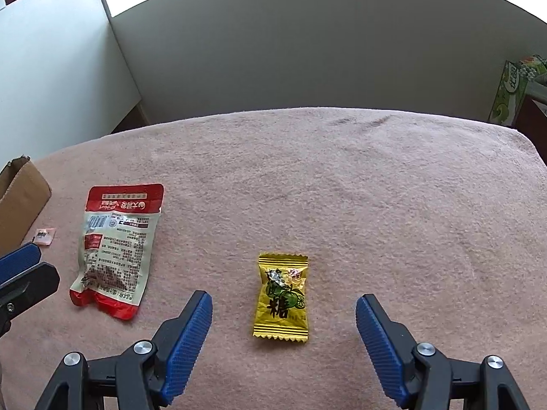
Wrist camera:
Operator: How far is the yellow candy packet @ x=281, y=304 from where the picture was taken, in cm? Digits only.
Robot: 12.9
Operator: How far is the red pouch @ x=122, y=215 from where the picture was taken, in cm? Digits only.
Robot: 16.8
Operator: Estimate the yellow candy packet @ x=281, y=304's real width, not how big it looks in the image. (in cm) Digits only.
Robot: 2.4
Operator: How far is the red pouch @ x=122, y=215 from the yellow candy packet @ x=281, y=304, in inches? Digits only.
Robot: 5.3
